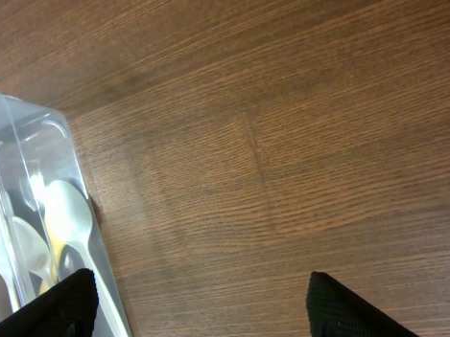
- the white spoon at column 35, row 248 L/R: left
